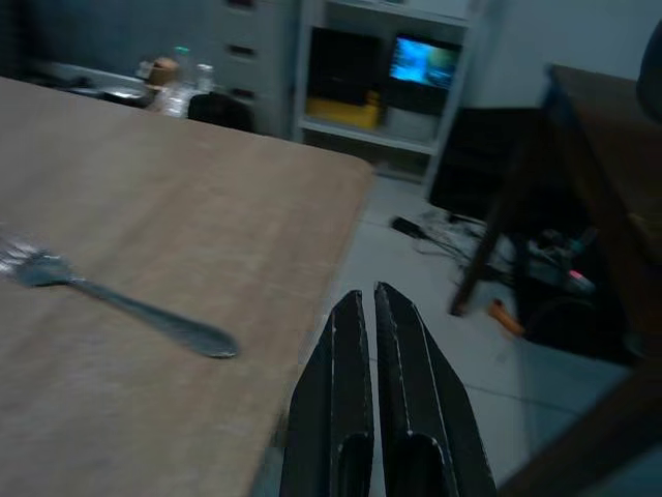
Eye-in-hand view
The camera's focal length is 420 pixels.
1. Where along the depth axis is the metal fork seen at (192, 333), counting from the camera? (Unit: inches) A rough figure will do.
9 inches
2. i need the depth for the spot at pixel (226, 322)
(Unit: inches) A rough figure will do.
10 inches
3. Depth ordering question: the spot at pixel (276, 382) in front of the spot at pixel (338, 205) relative to the camera? (yes/no)
Yes
4. What's the straight distance from the metal fork seen at (192, 333) over to the spot at pixel (393, 309)? (Unit: inches) A rough figure will do.
7 inches
5. The spot at pixel (104, 198) is less than 30 inches from camera, true? (yes/no)
Yes
